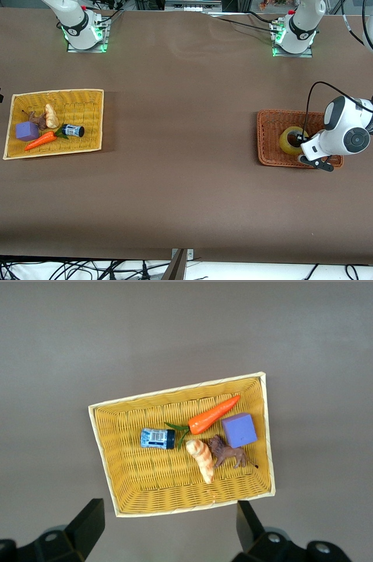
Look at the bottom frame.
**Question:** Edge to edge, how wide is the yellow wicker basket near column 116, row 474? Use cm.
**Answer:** I'd put it at 38.4 cm.

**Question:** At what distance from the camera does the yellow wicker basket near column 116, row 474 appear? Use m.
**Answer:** Its depth is about 0.550 m.

